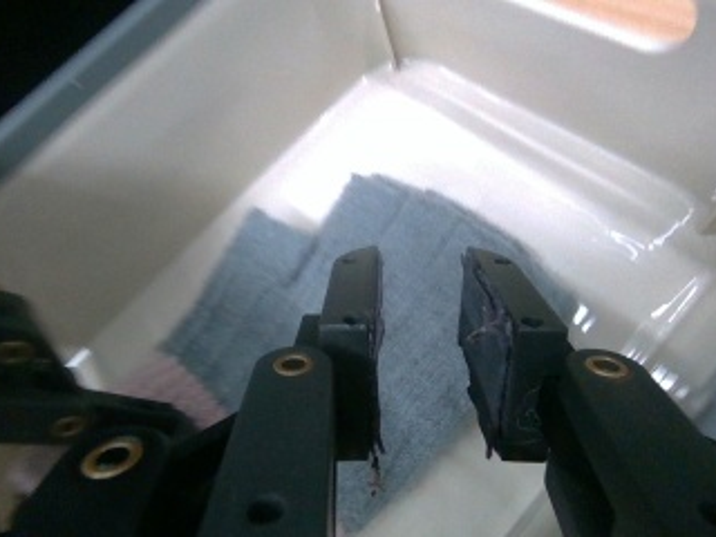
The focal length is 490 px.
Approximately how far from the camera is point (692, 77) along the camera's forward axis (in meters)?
0.138

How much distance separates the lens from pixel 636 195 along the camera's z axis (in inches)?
6.97

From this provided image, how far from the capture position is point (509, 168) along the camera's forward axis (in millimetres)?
197

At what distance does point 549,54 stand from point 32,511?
0.623 ft

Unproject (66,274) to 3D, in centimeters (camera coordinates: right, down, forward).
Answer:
(-11.4, 0.2, 19.3)

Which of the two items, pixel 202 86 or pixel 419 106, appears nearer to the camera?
pixel 202 86

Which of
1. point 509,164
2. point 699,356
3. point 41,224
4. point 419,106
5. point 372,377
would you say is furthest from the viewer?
point 419,106

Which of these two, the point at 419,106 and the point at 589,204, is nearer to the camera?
the point at 589,204

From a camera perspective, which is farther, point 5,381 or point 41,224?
point 41,224

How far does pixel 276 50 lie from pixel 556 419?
183 millimetres

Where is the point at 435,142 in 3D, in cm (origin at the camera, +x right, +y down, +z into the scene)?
(3.4, -5.5, 21.2)

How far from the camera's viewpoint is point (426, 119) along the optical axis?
0.715 feet

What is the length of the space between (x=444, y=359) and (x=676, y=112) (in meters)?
0.109

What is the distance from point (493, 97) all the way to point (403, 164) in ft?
0.162

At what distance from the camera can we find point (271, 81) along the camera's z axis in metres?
0.207

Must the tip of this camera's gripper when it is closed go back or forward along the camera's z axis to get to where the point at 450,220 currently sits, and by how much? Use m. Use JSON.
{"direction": "forward", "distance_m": 0.068}

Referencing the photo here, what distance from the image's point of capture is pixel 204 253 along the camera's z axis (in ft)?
0.724

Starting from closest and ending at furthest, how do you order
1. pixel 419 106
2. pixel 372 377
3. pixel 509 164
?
pixel 372 377 < pixel 509 164 < pixel 419 106

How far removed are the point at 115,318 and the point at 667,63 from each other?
0.755 ft

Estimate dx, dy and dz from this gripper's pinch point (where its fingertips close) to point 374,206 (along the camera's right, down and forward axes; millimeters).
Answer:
(-6, -30, 77)

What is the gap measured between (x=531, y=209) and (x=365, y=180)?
66mm

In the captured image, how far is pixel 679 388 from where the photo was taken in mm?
150

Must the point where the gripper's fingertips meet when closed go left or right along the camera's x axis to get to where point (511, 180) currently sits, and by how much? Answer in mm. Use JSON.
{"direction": "right", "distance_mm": 50}

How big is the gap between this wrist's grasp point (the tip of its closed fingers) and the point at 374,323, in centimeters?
3.4

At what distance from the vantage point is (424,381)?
16.4 centimetres

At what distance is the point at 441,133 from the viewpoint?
0.213 meters

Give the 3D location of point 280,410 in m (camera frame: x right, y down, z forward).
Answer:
(-0.010, 0.018, 0.062)
